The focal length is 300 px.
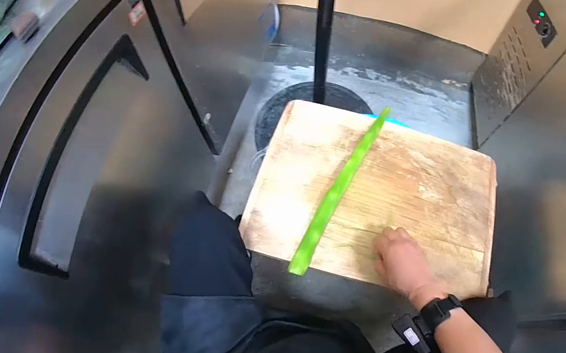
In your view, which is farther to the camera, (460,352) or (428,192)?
(428,192)

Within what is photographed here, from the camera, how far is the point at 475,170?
0.558 metres

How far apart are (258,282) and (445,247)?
0.537 metres

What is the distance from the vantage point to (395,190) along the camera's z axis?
547mm

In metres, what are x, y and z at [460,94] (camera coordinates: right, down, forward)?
(0.733, -0.383, 1.098)

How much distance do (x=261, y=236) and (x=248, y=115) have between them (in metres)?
0.638

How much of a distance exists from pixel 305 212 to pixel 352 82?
30.48 inches

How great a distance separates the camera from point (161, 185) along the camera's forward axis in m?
0.575

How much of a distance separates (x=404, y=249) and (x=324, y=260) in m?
0.143

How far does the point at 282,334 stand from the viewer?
0.433 m

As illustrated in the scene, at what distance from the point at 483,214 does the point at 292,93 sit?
2.553 ft

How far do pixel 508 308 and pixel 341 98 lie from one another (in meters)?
0.912

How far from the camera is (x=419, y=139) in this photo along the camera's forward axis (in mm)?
596

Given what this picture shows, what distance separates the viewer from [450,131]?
1111 mm

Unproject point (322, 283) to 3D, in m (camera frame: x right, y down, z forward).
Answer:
(0.106, 0.304, 0.810)

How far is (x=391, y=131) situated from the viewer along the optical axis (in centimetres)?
60.8

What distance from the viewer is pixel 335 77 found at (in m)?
1.155

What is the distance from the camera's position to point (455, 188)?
546 mm

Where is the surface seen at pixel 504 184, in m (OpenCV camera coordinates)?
(0.576, 0.005, 0.635)
